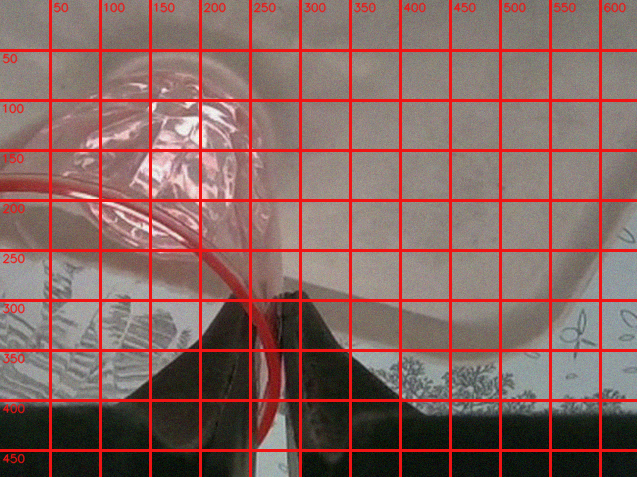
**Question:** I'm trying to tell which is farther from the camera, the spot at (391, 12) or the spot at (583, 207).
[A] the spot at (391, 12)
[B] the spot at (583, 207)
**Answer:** B

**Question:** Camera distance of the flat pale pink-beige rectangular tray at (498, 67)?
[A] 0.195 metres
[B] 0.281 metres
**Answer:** A

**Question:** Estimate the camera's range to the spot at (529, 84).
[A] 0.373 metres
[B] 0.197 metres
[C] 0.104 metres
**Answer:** B

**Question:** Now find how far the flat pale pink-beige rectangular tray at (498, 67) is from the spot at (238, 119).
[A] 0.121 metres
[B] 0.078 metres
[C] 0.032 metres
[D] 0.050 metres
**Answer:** B

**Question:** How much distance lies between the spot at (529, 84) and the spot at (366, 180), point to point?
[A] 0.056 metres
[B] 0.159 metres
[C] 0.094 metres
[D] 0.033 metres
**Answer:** A

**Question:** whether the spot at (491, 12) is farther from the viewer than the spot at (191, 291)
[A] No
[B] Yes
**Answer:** A

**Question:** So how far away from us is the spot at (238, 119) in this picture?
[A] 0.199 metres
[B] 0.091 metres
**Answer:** A

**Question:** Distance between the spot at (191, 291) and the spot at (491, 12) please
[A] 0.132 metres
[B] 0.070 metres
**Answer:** A

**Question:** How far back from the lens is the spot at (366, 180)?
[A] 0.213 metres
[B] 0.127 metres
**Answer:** A

